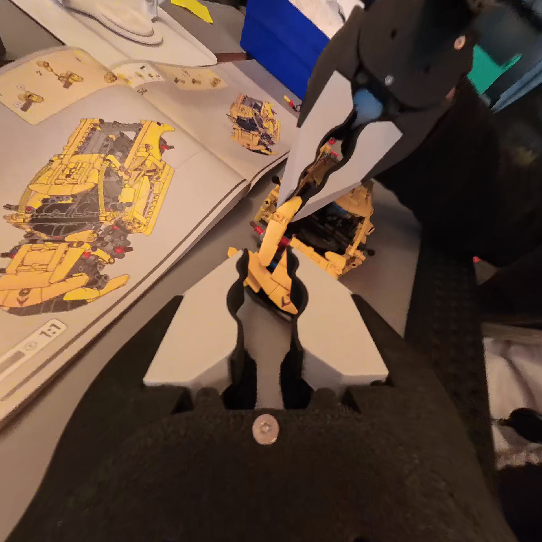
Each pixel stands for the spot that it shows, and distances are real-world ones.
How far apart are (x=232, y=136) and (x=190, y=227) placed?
0.537 feet

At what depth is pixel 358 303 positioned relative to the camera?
9.0cm

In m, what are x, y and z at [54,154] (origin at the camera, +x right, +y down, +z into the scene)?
(-0.162, -0.088, 0.170)

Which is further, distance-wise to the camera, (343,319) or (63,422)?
(63,422)

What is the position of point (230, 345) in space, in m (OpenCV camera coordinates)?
(-0.013, 0.024, 0.073)

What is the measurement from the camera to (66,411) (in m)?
0.121

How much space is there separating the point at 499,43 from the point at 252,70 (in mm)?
5978

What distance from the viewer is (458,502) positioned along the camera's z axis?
0.132ft

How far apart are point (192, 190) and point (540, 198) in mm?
424

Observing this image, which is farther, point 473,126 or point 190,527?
point 473,126

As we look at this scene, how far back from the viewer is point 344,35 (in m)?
0.147

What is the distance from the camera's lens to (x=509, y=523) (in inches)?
7.81

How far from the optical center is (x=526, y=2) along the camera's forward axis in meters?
3.436

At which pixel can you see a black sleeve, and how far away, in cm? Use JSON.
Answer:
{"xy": [469, 205], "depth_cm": 30.5}

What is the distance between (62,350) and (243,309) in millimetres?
116

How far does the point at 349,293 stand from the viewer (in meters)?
0.096

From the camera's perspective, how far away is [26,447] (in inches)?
4.30

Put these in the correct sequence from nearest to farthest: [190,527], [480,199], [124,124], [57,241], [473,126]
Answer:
1. [190,527]
2. [57,241]
3. [124,124]
4. [473,126]
5. [480,199]
